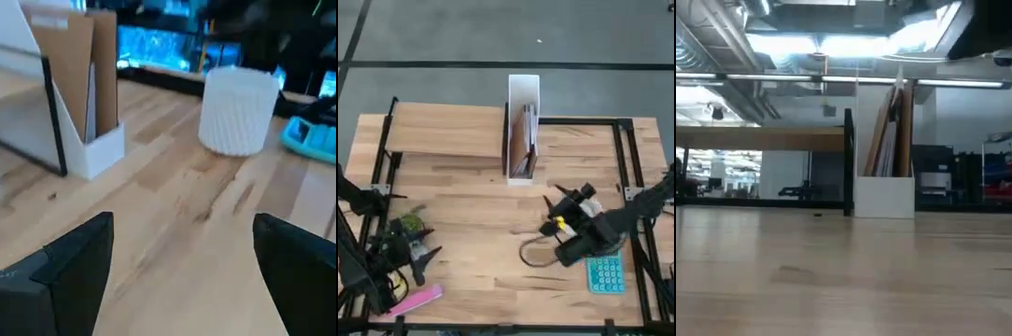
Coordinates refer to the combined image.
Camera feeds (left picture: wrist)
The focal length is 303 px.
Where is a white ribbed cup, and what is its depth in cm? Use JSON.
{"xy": [241, 110], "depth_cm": 48.6}
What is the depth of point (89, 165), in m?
0.45
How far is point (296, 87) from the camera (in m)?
1.01
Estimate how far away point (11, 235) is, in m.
0.37
